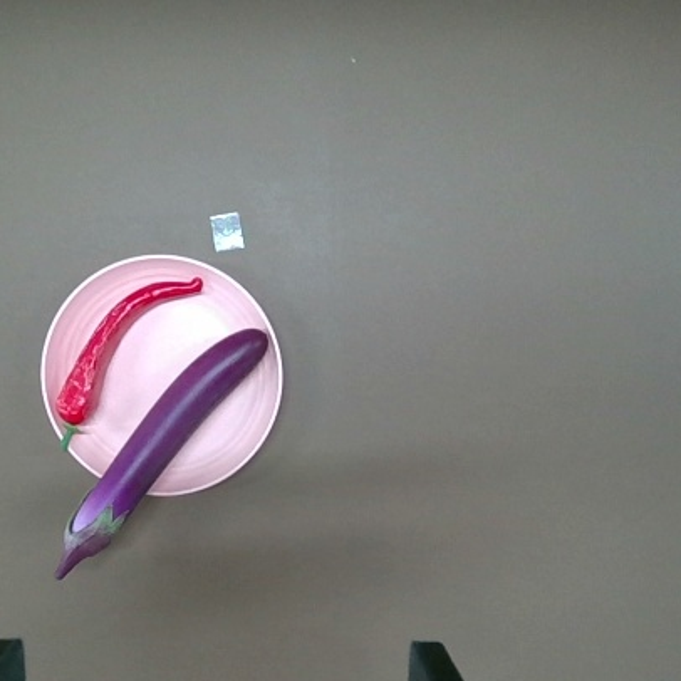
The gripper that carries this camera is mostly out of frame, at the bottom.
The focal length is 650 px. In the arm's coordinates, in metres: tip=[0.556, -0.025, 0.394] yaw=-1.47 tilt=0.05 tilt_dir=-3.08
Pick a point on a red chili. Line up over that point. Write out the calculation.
Red chili: pixel (77, 398)
Going straight down, the gripper lands at: (248, 421)
Gap right in the picture ~ -0.137 m
Gap up in the picture ~ 0.025 m
Picture right, in the arm's axes = (cos(yaw), sin(yaw)) = (cos(-1.47), sin(-1.47)) = (0.101, -0.995)
Picture up, in the arm's axes = (-sin(yaw), cos(yaw)) = (0.995, 0.101)
Move = gap right * picture right + gap up * picture up = -0.137 * (0.101, -0.995) + 0.025 * (0.995, 0.101) = (0.011, 0.139) m
Goal = tip + move = (0.556, -0.025) + (0.011, 0.139) = (0.567, 0.114) m
Length of the move = sqrt(0.011**2 + 0.139**2) = 0.139 m
Already lined up (within 0.02 m)? 0.139 >= 0.02, so no
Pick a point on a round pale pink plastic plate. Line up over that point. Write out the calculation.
Round pale pink plastic plate: pixel (175, 331)
Going straight down, the gripper lands at: (248, 421)
Gap right in the picture ~ -0.060 m
Gap up in the picture ~ 0.075 m
Picture right, in the arm's axes = (cos(yaw), sin(yaw)) = (cos(-1.47), sin(-1.47)) = (0.101, -0.995)
Picture up, in the arm's axes = (-sin(yaw), cos(yaw)) = (0.995, 0.101)
Move = gap right * picture right + gap up * picture up = -0.060 * (0.101, -0.995) + 0.075 * (0.995, 0.101) = (0.069, 0.067) m
Goal = tip + move = (0.556, -0.025) + (0.069, 0.067) = (0.625, 0.042) m
Length of the move = sqrt(0.069**2 + 0.067**2) = 0.096 m
Already lined up (within 0.02 m)? 0.096 >= 0.02, so no
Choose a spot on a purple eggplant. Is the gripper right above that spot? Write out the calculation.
Purple eggplant: pixel (215, 373)
Going straight down, the gripper lands at: (248, 421)
Gap right in the picture ~ -0.025 m
Gap up in the picture ~ 0.043 m
Picture right, in the arm's axes = (cos(yaw), sin(yaw)) = (cos(-1.47), sin(-1.47)) = (0.101, -0.995)
Picture up, in the arm's axes = (-sin(yaw), cos(yaw)) = (0.995, 0.101)
Move = gap right * picture right + gap up * picture up = -0.025 * (0.101, -0.995) + 0.043 * (0.995, 0.101) = (0.040, 0.029) m
Goal = tip + move = (0.556, -0.025) + (0.040, 0.029) = (0.596, 0.004) m
Length of the move = sqrt(0.040**2 + 0.029**2) = 0.049 m
Lined up (within 0.02 m)? 0.049 >= 0.02, so no
